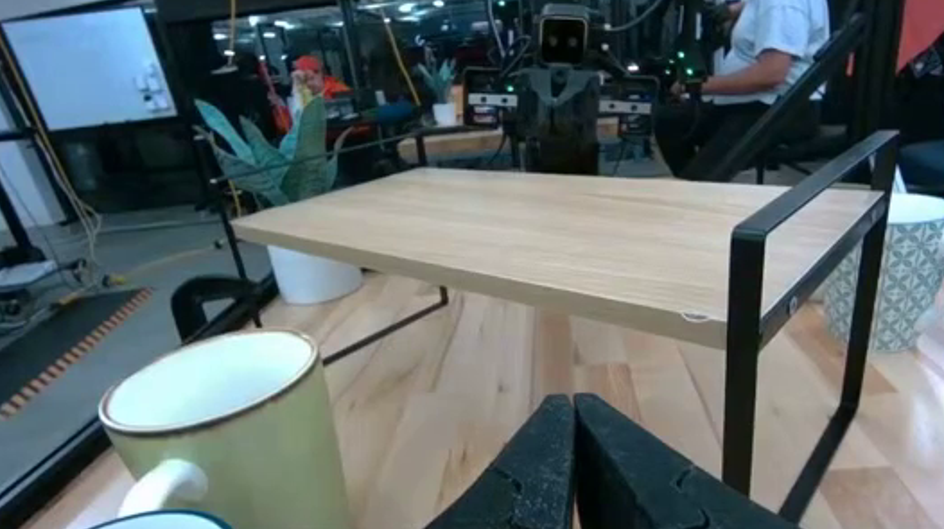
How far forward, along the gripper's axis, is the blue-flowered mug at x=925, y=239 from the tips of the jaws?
Approx. 30 cm.
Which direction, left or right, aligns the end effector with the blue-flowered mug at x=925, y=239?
Right, judging by the image.
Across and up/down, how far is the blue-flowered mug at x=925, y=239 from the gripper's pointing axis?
Go 27 cm to the right and 3 cm down.
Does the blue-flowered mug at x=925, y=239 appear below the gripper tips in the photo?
No.
